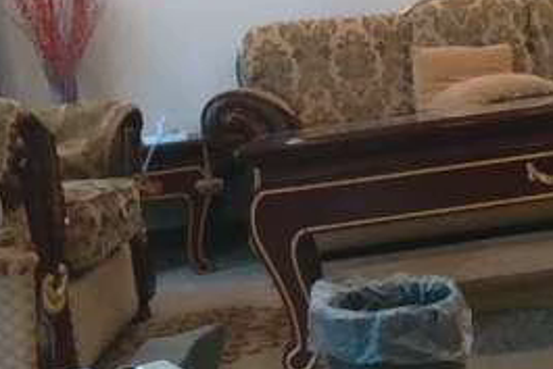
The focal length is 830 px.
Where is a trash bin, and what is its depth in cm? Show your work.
Location: (395, 334)
Endpoints: (311, 342), (470, 342)
Size in pixels = 470 − 311 = 159 px
Real size ≈ 24.4 cm
Depth = focal length × real size ÷ size in pixels = 830 × 24.4 ÷ 159 = 127.4 cm
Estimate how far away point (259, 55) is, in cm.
360.2
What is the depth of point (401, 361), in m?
1.217
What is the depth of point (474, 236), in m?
3.066
